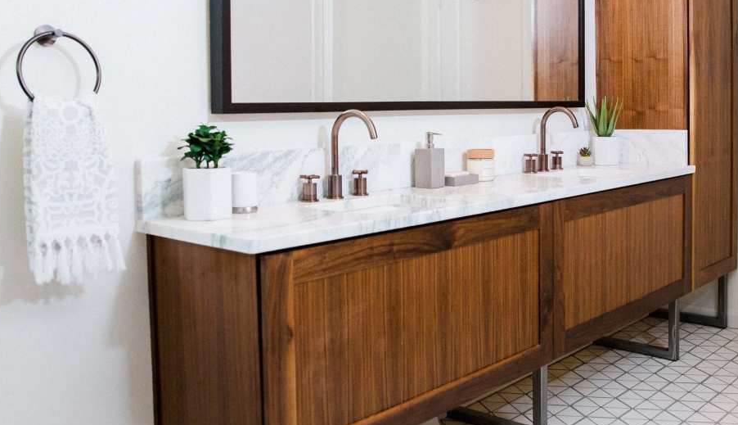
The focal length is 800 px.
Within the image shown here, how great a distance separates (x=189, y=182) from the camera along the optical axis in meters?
1.89

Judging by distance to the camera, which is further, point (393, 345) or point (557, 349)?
point (557, 349)

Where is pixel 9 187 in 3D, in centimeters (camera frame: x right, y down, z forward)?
(-75, -5, 176)

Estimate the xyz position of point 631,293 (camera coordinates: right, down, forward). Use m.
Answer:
(0.96, 0.30, 2.85)

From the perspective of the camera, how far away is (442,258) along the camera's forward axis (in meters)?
2.02

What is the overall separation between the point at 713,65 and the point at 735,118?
358 millimetres

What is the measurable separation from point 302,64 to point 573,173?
127 centimetres

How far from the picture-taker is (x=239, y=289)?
1683mm

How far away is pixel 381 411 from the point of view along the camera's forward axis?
6.26ft

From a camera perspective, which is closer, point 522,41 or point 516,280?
point 516,280

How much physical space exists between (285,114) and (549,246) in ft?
2.87

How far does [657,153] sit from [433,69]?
4.35 feet

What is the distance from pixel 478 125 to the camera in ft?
9.52

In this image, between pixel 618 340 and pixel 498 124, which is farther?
pixel 618 340

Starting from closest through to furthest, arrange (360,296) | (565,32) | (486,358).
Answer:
(360,296), (486,358), (565,32)

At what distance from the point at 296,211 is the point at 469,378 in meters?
0.64

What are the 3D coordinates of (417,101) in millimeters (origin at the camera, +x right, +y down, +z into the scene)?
(161, -364, 2612)

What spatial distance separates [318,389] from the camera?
175 centimetres

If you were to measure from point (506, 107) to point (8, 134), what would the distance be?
1.79 m

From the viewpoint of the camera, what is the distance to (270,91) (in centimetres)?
217

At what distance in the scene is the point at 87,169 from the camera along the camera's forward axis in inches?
68.4

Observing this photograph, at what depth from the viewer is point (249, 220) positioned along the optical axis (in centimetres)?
189

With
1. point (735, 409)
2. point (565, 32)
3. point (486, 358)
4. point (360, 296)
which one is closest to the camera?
point (360, 296)
